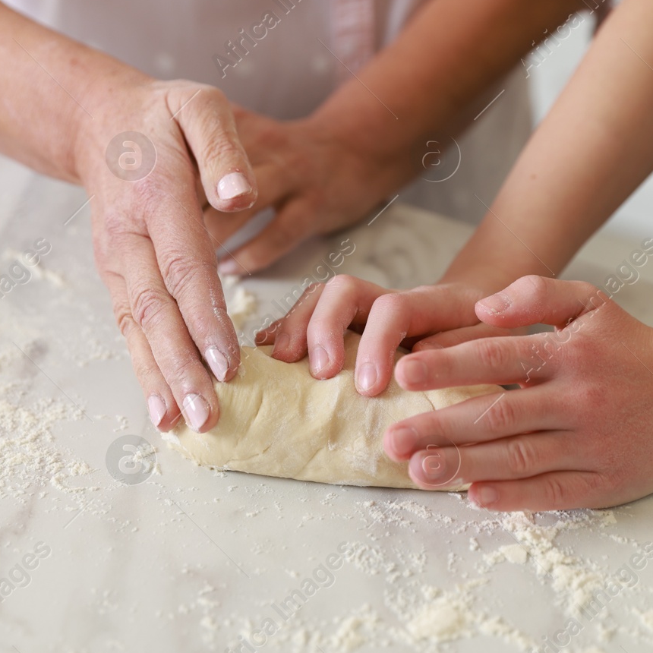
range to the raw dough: 61.1 centimetres.
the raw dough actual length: 16.5 centimetres.
